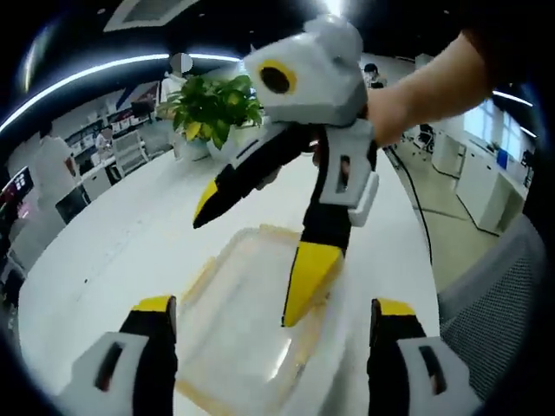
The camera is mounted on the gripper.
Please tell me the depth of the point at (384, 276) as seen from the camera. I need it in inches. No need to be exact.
Around 8 in.
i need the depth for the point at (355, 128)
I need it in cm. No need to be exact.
About 10 cm.
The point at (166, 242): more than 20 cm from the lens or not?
Yes
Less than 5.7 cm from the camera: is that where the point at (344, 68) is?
No
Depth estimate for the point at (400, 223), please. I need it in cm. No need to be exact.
Looks like 29 cm.
